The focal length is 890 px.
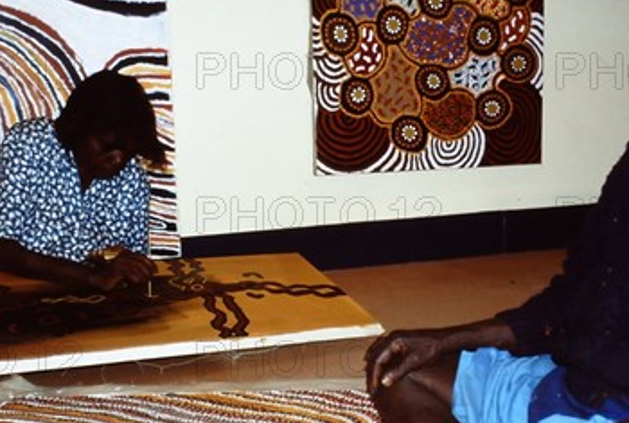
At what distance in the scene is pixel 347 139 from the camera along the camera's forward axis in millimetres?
4039

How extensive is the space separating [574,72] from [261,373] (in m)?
2.58

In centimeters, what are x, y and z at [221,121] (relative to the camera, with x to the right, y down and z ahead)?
(-40, -39, 392)

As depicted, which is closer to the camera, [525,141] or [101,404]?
[101,404]

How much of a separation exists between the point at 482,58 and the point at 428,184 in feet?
2.11

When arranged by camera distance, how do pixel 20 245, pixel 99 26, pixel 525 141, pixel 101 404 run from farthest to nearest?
1. pixel 525 141
2. pixel 99 26
3. pixel 20 245
4. pixel 101 404

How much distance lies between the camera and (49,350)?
2542 mm

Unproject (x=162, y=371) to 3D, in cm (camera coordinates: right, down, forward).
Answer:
(-46, 48, 269)

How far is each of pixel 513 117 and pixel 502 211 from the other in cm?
46

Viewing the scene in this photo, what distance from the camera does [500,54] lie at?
4237 millimetres

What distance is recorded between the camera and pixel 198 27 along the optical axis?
3822 mm

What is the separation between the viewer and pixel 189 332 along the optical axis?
267cm

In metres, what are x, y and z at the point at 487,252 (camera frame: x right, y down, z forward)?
(0.87, 0.21, 4.39)

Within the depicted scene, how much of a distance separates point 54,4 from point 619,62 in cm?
271

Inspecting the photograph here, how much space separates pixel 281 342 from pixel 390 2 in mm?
1937

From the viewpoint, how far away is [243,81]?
12.9 ft

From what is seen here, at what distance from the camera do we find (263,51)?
3927 mm

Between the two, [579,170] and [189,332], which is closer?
[189,332]

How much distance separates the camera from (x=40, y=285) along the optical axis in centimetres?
314

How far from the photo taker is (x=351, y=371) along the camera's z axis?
265 cm

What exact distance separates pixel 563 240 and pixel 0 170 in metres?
2.79

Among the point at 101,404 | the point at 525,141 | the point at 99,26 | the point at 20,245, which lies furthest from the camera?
the point at 525,141

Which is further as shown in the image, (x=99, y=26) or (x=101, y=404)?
(x=99, y=26)
